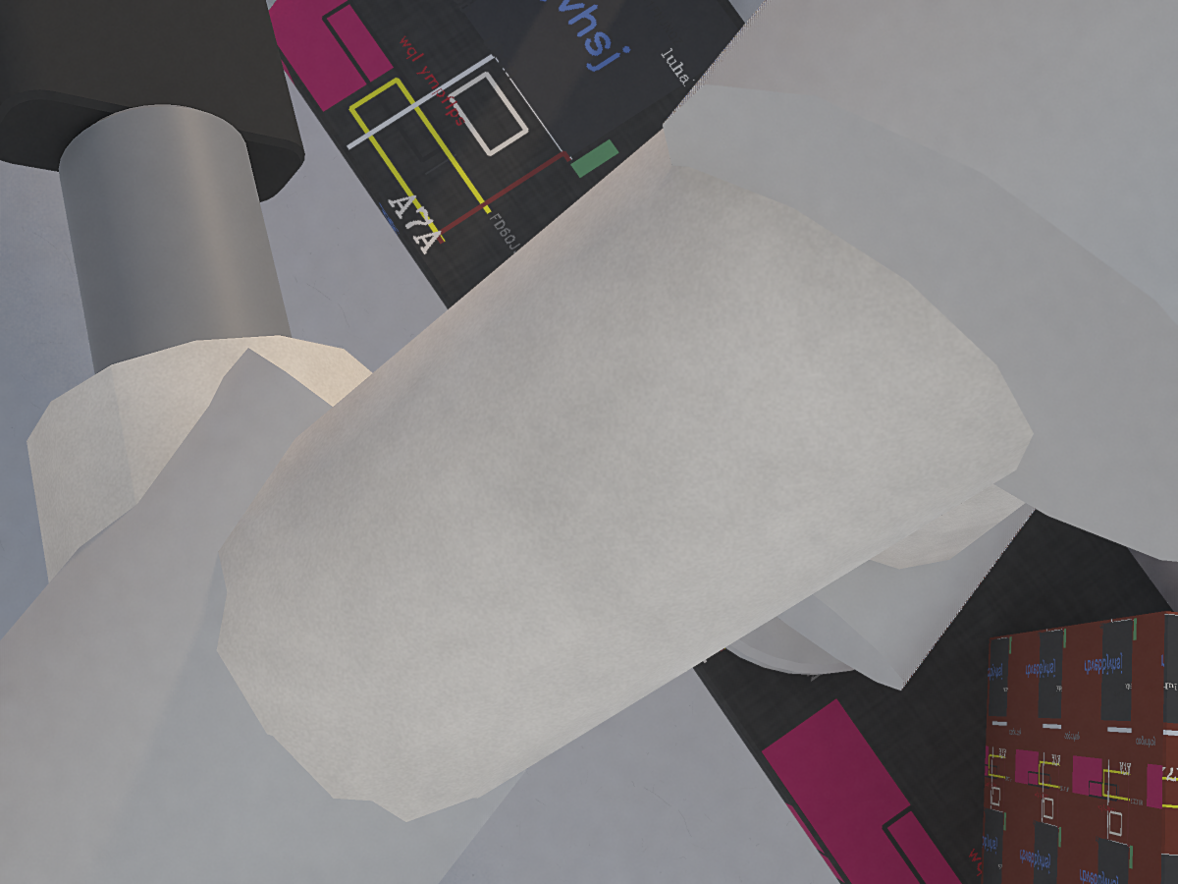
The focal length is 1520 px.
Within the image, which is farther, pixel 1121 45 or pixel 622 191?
pixel 622 191

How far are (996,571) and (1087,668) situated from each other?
0.492ft

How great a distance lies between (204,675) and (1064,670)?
41.5cm

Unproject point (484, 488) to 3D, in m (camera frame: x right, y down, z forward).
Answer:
(-0.017, 0.008, 0.251)

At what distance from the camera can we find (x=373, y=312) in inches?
59.25

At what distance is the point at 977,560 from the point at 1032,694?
5.91 inches

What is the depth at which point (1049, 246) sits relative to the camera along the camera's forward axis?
6.90 inches

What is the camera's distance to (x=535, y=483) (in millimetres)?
247

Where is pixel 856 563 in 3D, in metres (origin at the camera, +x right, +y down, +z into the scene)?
(0.046, 0.021, 0.263)

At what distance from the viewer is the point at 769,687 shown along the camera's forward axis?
714mm

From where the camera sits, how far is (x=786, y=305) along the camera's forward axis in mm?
222

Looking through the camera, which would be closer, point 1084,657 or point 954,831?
point 1084,657

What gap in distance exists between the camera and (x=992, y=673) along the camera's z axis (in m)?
0.71

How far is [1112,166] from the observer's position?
0.563 ft

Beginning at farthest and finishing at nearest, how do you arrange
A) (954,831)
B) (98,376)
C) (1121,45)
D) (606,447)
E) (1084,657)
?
(954,831), (1084,657), (98,376), (606,447), (1121,45)

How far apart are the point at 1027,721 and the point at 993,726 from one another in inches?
2.06

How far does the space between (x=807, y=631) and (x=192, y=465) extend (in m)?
0.32

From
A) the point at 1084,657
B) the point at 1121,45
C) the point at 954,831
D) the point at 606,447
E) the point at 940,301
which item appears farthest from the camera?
the point at 954,831

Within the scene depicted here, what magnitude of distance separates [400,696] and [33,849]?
7.4 cm

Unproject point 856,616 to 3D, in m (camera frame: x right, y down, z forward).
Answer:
(0.088, 0.057, 0.498)

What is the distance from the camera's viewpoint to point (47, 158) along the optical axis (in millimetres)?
380

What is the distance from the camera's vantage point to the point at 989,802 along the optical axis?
2.285 ft

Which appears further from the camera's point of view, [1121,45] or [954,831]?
[954,831]
